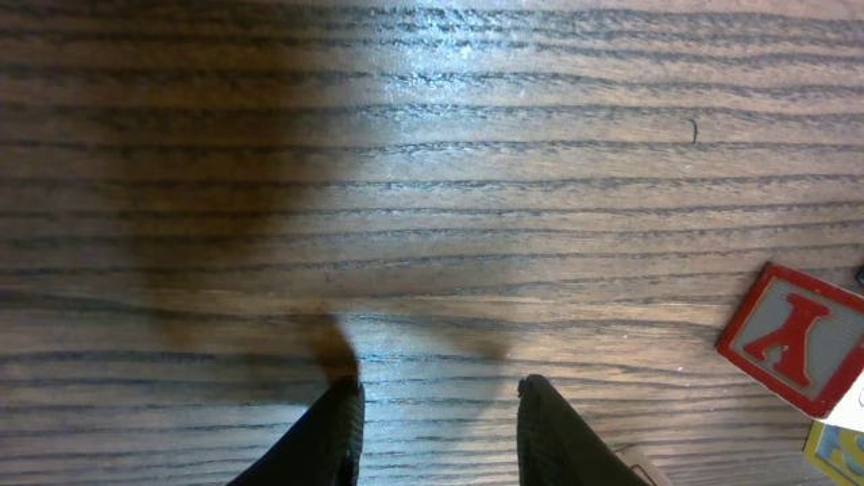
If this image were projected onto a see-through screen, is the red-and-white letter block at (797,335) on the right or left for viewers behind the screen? left
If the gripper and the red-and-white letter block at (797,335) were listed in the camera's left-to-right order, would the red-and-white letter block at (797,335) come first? no
